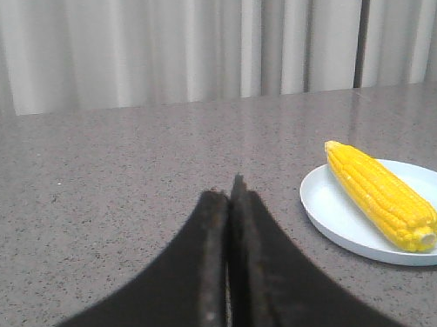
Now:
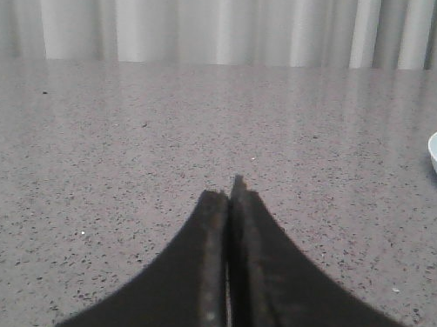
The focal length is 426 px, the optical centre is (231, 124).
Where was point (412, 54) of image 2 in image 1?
[292, 79]
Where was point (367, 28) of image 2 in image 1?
[252, 61]
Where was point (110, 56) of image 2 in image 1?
[7, 108]
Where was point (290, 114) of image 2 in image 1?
[190, 163]
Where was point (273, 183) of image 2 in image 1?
hidden
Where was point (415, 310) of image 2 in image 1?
out of view
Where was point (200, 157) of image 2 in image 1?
[112, 231]
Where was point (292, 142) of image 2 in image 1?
[194, 197]
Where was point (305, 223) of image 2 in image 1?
hidden
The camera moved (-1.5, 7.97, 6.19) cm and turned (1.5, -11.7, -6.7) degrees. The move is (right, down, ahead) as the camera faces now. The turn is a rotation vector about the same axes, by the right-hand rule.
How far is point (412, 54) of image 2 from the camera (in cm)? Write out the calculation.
Same point in image 1: (292, 79)
Lens distortion: small
With the camera's turn undone = (292, 79) rotated by (-1.5, 11.7, 6.7) degrees = (389, 101)
Disparity in y = 101 - 54 = 47 px
Pixels from centre = 101 - 124 = -23 px
Depth = (focal length · move down - pixels from centre · move ahead) / disparity = (426 · 7.97 - (-23) · 6.19) / 47 = (3395.22 - (-142.37)) / 47 = 3537.59 / 47 = 75.3 cm
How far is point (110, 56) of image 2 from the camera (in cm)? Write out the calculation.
Same point in image 1: (7, 108)
Lens distortion: small
With the camera's turn undone = (7, 108) rotated by (-1.5, 11.7, 6.7) degrees = (111, 101)
Disparity in y = 101 - 56 = 45 px
Pixels from centre = 101 - 124 = -23 px
Depth = (focal length · move down - pixels from centre · move ahead) / disparity = (426 · 7.97 - (-23) · 6.19) / 45 = (3395.22 - (-142.37)) / 45 = 3537.59 / 45 = 78.6 cm
